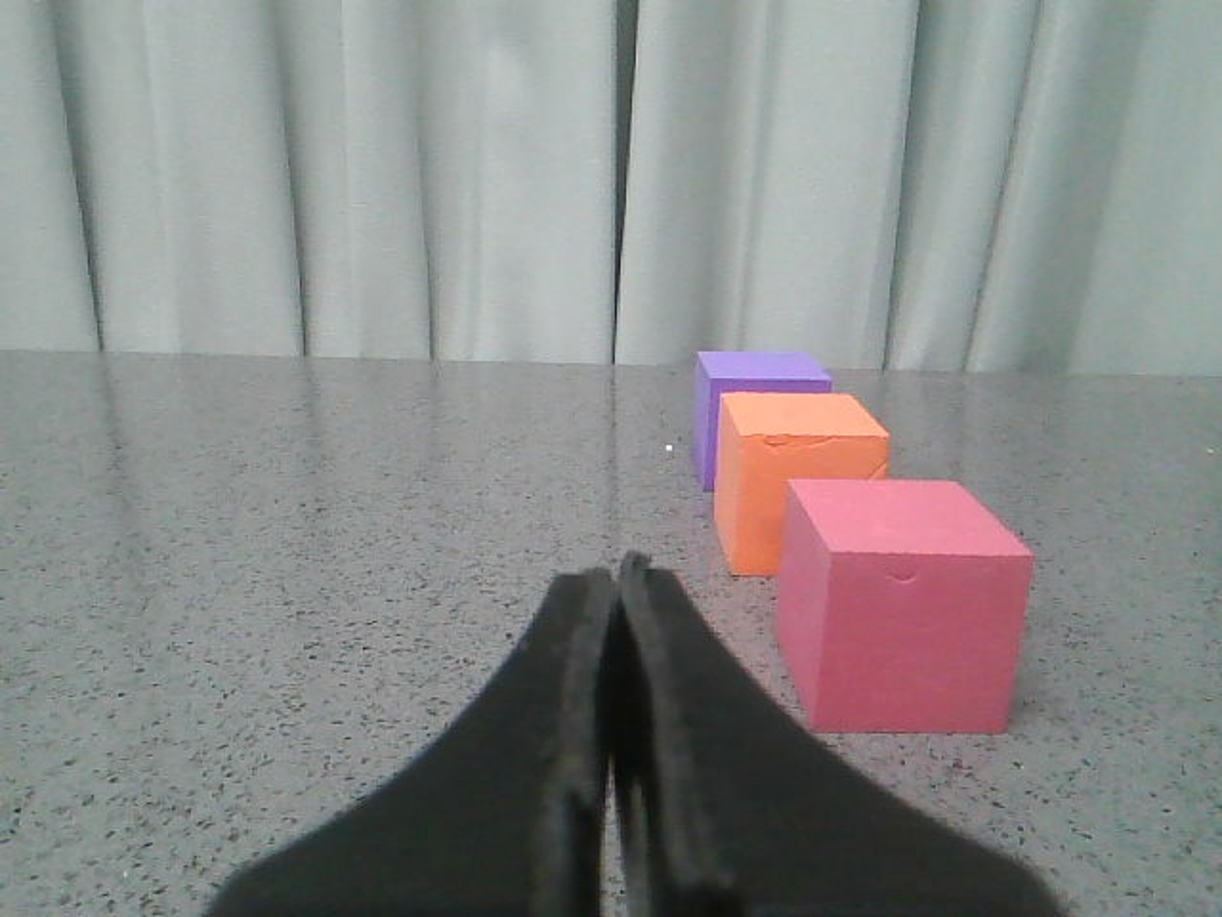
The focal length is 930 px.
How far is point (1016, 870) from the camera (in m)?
0.061
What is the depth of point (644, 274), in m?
0.705
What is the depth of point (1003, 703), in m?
0.285
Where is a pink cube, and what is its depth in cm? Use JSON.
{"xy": [905, 581], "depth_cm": 27.3}
